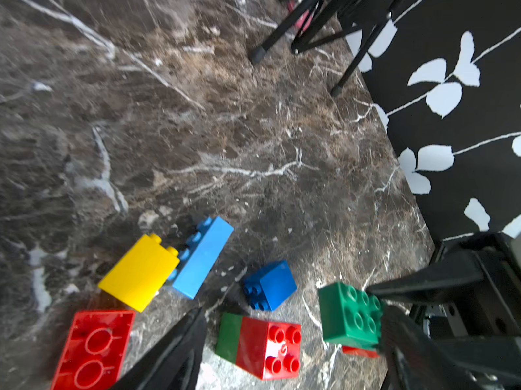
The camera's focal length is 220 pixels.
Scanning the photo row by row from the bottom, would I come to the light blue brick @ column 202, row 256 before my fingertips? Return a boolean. False
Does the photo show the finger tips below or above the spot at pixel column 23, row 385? Above
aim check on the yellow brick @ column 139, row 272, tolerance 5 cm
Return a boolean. False
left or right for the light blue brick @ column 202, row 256 left
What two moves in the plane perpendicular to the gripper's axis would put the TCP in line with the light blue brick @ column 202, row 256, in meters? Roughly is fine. left by 0.07; down by 0.04
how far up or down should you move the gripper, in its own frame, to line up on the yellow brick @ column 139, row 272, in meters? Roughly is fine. down by 0.03
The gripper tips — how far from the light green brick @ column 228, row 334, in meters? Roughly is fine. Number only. 0.13
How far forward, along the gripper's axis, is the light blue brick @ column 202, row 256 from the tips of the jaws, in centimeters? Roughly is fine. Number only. 8
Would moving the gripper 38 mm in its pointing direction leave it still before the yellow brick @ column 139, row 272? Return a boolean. True
